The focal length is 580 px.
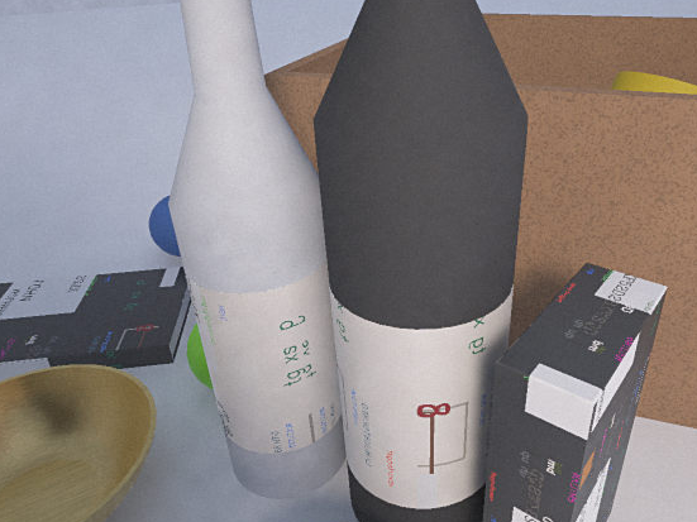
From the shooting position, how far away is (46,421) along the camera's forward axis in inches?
15.99

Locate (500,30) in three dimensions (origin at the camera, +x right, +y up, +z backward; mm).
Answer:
(154, 232, -566)

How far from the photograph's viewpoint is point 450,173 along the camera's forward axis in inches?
7.97

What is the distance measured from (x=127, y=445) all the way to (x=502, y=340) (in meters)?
0.258

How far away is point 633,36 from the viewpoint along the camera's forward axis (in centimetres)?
52.0

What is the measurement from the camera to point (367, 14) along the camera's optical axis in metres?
0.207

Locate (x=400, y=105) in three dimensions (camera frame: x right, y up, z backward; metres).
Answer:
(0.018, 0.054, -0.199)

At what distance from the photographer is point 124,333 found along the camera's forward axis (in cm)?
48.6

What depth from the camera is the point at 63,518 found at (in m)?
0.354

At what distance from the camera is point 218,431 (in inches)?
16.07

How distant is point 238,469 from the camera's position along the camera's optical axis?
36.0 cm

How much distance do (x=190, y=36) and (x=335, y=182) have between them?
92 millimetres

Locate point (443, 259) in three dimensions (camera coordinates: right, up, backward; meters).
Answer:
(0.037, 0.001, -0.220)

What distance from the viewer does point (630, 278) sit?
252 mm

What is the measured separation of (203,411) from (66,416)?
87 millimetres
